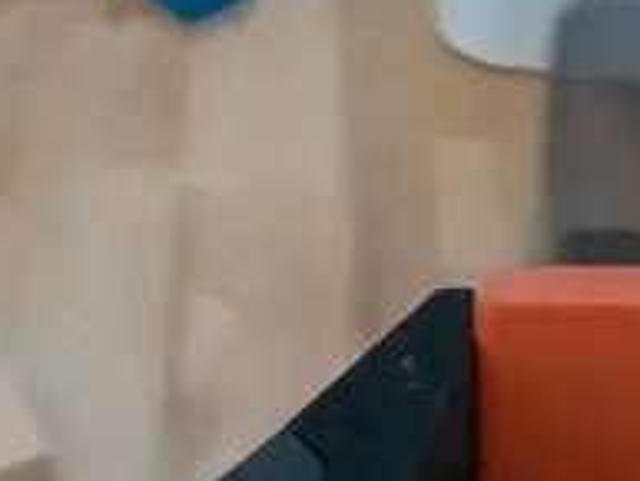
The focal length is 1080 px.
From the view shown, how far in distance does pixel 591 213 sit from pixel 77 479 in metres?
0.155

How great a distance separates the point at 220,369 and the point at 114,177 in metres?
0.073

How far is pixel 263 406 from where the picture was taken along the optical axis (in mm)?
267

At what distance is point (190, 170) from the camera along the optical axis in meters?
0.318

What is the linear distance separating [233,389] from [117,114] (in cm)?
10.4

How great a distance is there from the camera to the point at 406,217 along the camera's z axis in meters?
0.308

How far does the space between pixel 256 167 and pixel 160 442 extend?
9.2 cm

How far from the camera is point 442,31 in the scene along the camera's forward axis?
35.9 centimetres

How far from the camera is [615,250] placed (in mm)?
301

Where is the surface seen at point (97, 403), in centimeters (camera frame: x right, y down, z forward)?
(-5.0, 3.7, 26.7)

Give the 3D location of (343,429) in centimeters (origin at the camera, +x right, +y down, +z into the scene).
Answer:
(0.2, 1.3, 7.6)

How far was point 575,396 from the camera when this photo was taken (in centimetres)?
8.8

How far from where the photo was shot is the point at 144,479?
0.254 m

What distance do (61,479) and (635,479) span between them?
0.188 meters

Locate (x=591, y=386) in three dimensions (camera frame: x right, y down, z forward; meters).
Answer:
(0.023, 0.012, 0.088)

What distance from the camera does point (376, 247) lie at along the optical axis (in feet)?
0.990

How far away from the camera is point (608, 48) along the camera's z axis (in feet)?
0.832

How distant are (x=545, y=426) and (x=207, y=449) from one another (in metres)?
0.179
